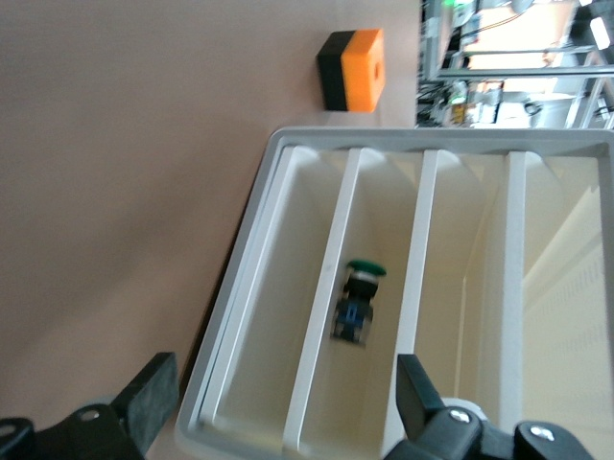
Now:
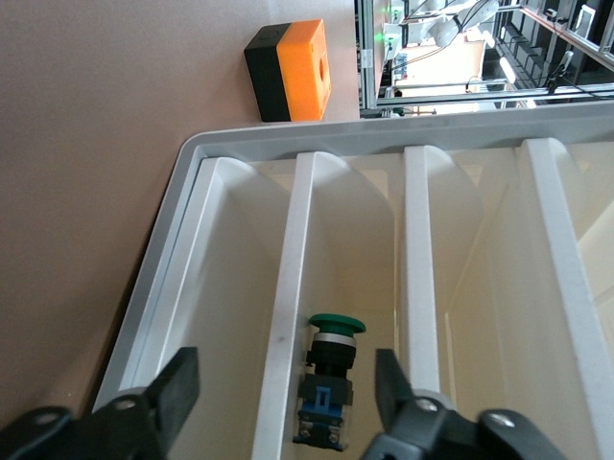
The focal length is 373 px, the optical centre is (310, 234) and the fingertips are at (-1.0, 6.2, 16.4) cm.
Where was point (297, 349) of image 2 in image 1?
[337, 282]
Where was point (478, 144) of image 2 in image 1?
[479, 151]
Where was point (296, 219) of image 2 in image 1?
[345, 196]
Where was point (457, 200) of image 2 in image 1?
[464, 189]
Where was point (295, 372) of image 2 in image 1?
[335, 296]
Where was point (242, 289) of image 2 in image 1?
[301, 243]
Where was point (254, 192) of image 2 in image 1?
[317, 172]
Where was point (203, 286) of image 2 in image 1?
[279, 238]
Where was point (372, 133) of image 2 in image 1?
[403, 138]
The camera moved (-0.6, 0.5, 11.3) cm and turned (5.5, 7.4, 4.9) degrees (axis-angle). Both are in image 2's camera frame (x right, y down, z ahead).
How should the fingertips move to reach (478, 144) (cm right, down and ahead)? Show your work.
Match in image 1: (479, 151)
Lens distortion: small
Corrected for the turn = (479, 151) rotated by (-5.5, -7.4, -4.9) degrees = (416, 180)
Disparity in x = 416 - 478 = -62 px
Pixels from centre = 416 - 310 = 106 px
Depth = (focal length * move right - pixels from centre * move ahead) / disparity = (373 * (-0.6) - 106 * 11.3) / (-62) = (-223.8 - 1197.8) / (-62) = -1421.6 / (-62) = 22.9 cm
Right of the camera = (x - centre x) * depth / focal length = (478 - 310) * 22.9 / 373 = 10.3 cm
Down from the camera = (y - centre y) * depth / focal length = (144 - 234) * 22.9 / 373 = -5.5 cm
From the fingertips = (right, down, depth) - fingertips = (10.3, -5.5, 22.9) - (-1.0, 6.2, 16.4) = (11.3, -11.7, 6.5) cm
Between the fingers? no
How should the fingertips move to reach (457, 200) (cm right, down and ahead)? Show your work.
Match in image 1: (464, 189)
Lens distortion: small
Corrected for the turn = (464, 189) rotated by (-5.5, -7.4, -4.9) degrees = (407, 216)
Disparity in x = 407 - 457 = -50 px
Pixels from centre = 407 - 310 = 97 px
Depth = (focal length * move right - pixels from centre * move ahead) / disparity = (373 * (-0.6) - 97 * 11.3) / (-50) = (-223.8 - 1096.1) / (-50) = -1319.9 / (-50) = 26.4 cm
Right of the camera = (x - centre x) * depth / focal length = (457 - 310) * 26.4 / 373 = 10.4 cm
Down from the camera = (y - centre y) * depth / focal length = (200 - 234) * 26.4 / 373 = -2.4 cm
From the fingertips = (right, down, depth) - fingertips = (10.4, -2.4, 26.4) - (-1.0, 6.2, 16.4) = (11.4, -8.6, 10.0) cm
Between the fingers? no
